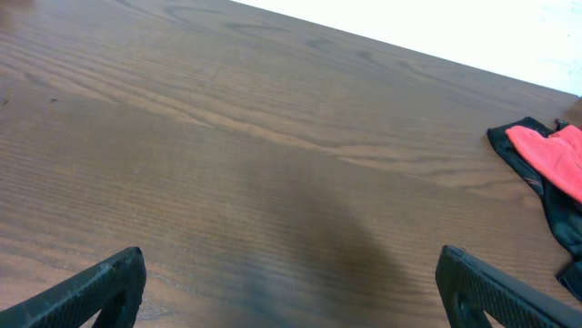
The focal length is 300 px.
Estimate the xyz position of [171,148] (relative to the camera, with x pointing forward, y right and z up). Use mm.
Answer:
(285, -113, 14)

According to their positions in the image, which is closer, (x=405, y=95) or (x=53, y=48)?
(x=53, y=48)

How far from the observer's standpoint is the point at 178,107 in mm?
325

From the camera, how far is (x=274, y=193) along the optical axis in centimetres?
27.5

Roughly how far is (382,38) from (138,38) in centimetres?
42.2

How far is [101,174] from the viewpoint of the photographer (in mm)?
250

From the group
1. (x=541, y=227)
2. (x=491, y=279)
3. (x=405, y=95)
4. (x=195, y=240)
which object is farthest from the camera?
(x=405, y=95)

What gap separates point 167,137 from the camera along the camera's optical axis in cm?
29.4

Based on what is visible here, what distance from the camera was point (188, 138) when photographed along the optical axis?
298 millimetres

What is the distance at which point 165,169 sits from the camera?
267 millimetres

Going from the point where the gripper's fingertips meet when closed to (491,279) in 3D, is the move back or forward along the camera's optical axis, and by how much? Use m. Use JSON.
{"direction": "back", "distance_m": 0.023}

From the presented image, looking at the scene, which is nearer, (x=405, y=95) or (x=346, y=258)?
(x=346, y=258)

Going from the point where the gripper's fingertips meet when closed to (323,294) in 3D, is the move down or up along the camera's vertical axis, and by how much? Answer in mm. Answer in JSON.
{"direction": "down", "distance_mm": 65}

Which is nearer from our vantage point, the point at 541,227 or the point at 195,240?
the point at 195,240

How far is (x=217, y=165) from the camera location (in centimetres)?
28.3

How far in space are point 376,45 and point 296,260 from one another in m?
0.46

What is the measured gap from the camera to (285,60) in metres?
0.44

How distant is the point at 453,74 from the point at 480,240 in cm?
35.9

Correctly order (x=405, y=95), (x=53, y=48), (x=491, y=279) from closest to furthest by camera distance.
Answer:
(x=491, y=279)
(x=53, y=48)
(x=405, y=95)

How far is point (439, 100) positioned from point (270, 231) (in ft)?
1.19

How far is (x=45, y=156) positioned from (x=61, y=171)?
2.4 cm

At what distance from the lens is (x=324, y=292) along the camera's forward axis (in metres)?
0.22

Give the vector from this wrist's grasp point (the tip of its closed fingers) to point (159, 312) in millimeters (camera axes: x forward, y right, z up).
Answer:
(97, -84, -64)

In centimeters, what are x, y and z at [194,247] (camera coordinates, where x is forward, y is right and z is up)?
(22.6, -7.2, -6.5)

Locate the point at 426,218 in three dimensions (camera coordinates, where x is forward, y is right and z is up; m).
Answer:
(0.294, 0.139, -0.056)

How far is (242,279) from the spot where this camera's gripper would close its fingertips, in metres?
0.14

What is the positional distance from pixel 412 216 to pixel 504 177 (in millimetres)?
169
